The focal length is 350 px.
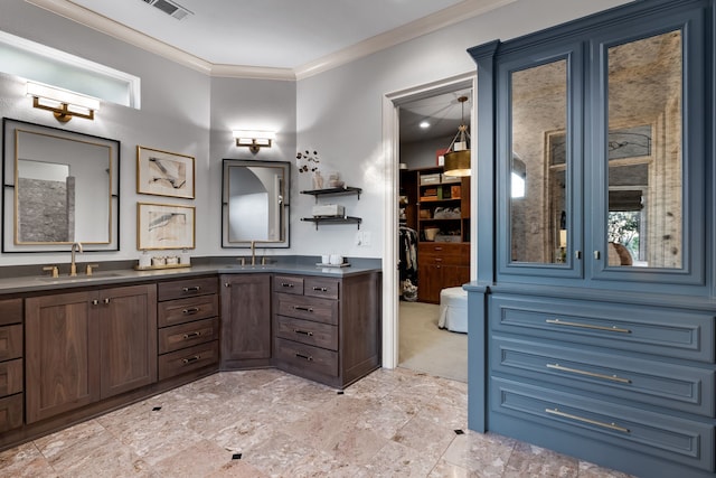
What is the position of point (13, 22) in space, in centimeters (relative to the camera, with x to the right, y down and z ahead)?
(-242, -152, 243)

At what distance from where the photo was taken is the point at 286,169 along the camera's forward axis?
3707 mm

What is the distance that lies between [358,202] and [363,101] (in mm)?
968

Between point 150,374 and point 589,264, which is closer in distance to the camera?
point 589,264

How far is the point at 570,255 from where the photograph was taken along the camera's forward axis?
1947mm

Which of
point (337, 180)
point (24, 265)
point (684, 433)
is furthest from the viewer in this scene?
point (337, 180)

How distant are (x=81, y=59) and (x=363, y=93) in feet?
7.66

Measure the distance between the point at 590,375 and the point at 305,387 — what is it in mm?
1961

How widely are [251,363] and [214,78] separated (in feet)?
9.52

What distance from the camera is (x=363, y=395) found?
263 cm

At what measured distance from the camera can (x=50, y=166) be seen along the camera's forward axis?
8.49ft

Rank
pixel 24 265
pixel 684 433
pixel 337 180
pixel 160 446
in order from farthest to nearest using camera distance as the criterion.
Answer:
1. pixel 337 180
2. pixel 24 265
3. pixel 160 446
4. pixel 684 433

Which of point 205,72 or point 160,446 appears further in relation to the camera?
point 205,72

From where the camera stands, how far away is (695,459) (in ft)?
5.20

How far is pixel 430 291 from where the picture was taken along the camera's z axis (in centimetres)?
609

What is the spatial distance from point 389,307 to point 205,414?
1.66 metres

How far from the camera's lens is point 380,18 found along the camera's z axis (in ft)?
9.47

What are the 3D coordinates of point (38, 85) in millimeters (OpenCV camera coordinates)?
(-2304, -1106, 2492)

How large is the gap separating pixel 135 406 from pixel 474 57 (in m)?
3.31

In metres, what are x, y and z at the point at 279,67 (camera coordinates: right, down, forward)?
(-0.84, -1.82, 3.68)

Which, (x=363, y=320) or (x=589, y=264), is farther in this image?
(x=363, y=320)

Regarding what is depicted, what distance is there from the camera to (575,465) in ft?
5.92

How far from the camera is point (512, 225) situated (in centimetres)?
212
